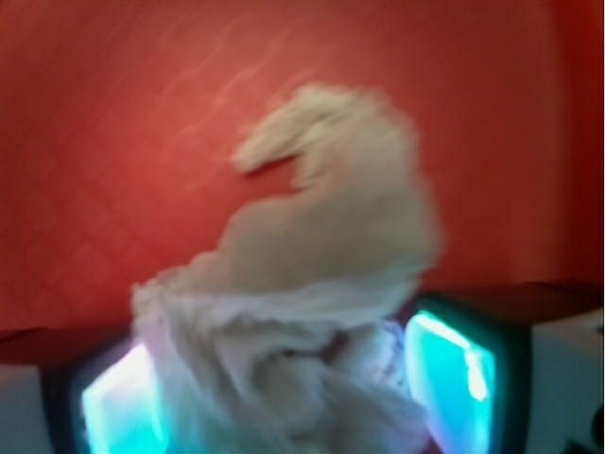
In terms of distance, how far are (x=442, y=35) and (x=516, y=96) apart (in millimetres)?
25

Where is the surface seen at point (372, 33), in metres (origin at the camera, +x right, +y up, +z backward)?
(0.022, 0.050, -0.076)

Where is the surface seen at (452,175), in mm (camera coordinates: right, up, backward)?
(42, 14, -79)

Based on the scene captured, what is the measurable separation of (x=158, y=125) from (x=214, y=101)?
0.60 inches

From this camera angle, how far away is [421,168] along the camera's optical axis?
0.256ft

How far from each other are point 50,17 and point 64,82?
1.9 centimetres

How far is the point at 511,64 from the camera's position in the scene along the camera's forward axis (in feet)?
0.249

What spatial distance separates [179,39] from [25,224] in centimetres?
6.3

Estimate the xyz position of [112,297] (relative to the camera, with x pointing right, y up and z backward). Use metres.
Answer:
(-0.046, -0.018, -0.081)

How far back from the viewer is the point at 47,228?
78mm

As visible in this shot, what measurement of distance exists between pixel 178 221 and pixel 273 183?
2.7 cm

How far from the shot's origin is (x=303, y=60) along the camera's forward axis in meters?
0.077

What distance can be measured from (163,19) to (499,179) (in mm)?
96

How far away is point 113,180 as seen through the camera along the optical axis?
7.8 cm

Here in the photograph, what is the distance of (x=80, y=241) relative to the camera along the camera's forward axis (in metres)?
0.079

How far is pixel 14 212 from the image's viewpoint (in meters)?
0.077

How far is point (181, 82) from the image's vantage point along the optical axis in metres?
0.077

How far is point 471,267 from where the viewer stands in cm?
8.0
